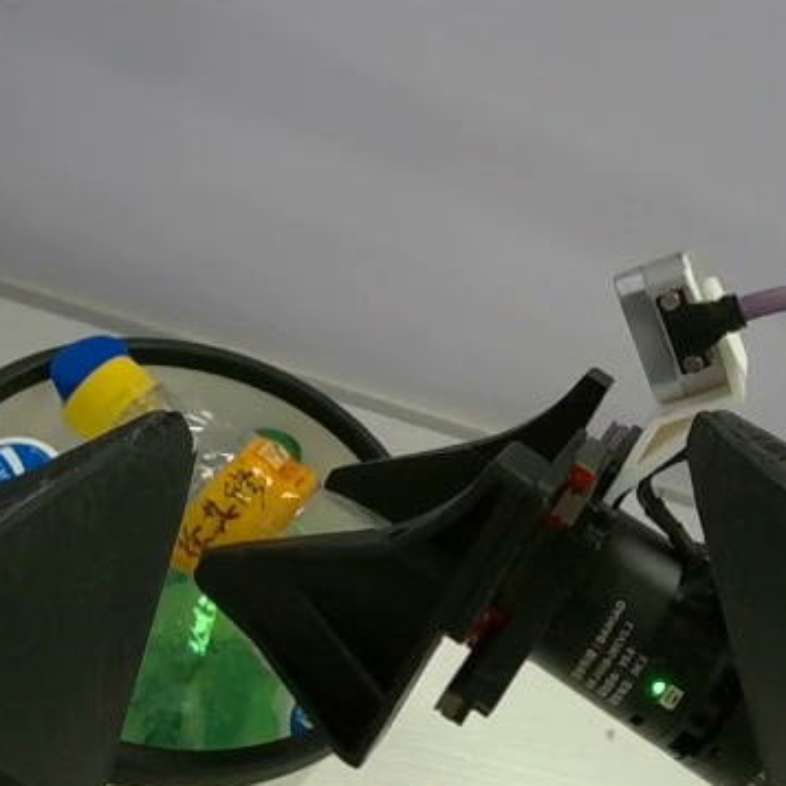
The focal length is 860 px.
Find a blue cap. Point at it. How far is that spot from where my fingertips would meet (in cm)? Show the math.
Where the fingertips would meet: at (434, 427), depth ≈ 14.9 cm
Blue cap: at (78, 359), depth ≈ 30.6 cm
Ahead = object depth − fingertip depth = 30.6 − 14.9 = 15.7 cm
Right of the fingertips ≈ -13.4 cm
Down from the fingertips ≈ -0.7 cm
Straight-line distance = √(ahead² + right² + down²) = √(15.7² + (-13.4)² + (-0.7)²) = 20.7 cm
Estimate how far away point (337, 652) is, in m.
0.239
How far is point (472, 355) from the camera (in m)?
0.818
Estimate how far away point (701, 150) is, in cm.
70.9
